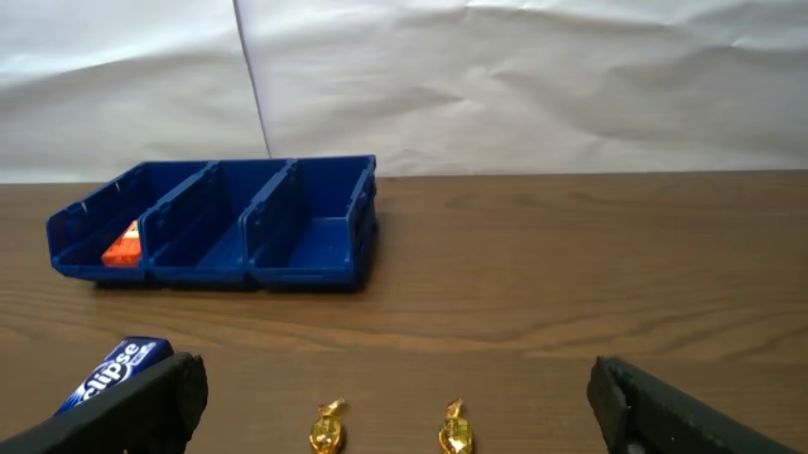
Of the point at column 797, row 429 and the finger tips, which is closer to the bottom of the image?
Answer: The point at column 797, row 429.
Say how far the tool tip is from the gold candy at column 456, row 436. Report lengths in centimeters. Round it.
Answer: 19 cm.
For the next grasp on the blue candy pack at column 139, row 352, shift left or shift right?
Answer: Left.
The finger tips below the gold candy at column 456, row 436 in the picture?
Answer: No.
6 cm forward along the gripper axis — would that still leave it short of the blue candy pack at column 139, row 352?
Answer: Yes.
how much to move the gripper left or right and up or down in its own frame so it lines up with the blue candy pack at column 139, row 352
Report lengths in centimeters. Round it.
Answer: 20 cm left, 15 cm down.
